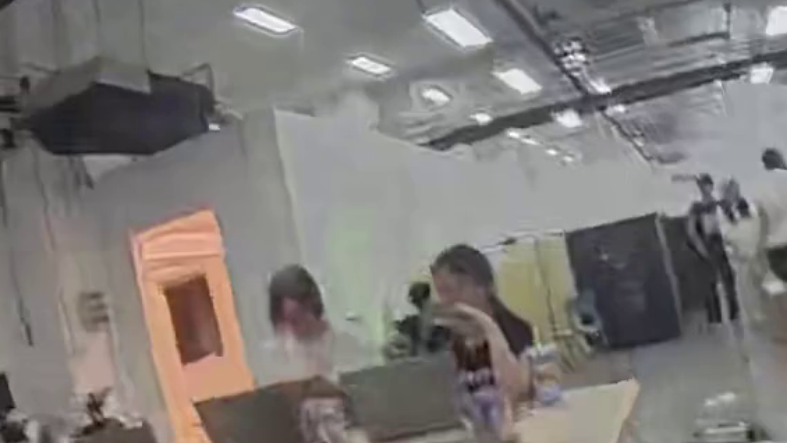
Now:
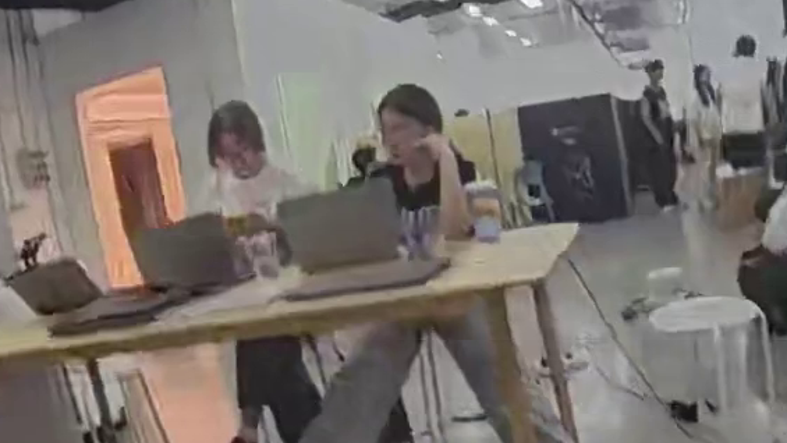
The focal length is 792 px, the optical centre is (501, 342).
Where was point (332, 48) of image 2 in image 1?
[378, 183]
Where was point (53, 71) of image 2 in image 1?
[107, 213]
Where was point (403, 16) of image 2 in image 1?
[445, 144]
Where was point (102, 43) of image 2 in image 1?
[154, 185]
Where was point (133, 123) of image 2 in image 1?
[186, 260]
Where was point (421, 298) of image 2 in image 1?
out of view
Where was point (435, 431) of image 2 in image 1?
out of view
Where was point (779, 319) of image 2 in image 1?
out of view
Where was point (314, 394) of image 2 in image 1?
out of view
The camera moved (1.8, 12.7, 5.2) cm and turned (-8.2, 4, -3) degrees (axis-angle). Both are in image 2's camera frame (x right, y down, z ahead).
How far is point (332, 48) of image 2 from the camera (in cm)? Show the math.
In image 1: (378, 183)
Lens distortion: too large to triangulate
Depth: about 787.7 cm
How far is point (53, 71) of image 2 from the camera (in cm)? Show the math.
In image 1: (107, 213)
Lens distortion: too large to triangulate
Depth: about 673.9 cm
